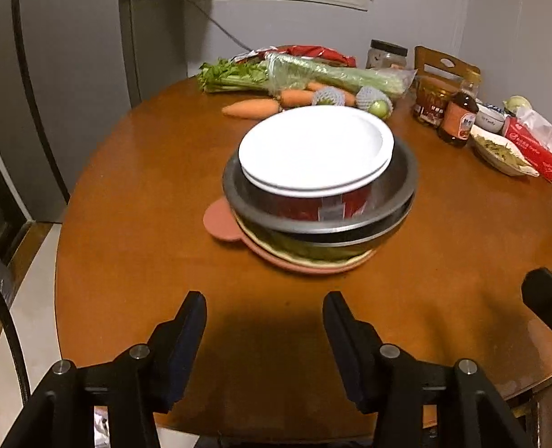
Give me the direct distance from the round wooden table located at (x=144, y=164) to the steel bowl located at (x=398, y=177). Answer in centimetres. No need to be exact.
28
How far away does the steel bowl located at (x=398, y=177) sit from the point where this was shot in centimetres? No need to be exact.
18
Which sits further from the lens, the pink plate located at (x=220, y=222) or the red-sided bowl located at (x=315, y=204)?
pink plate
Distance of the white plate located at (x=315, y=148) from the lens in centimetres? No need to be exact.
18
Between the spot at pixel (x=46, y=214) and the round wooden table located at (x=144, y=164), which is nearer the lens?
round wooden table located at (x=144, y=164)
Checking: how far is the spot at pixel (x=363, y=126) from my camera right now in centimetres? No need to be exact.
19
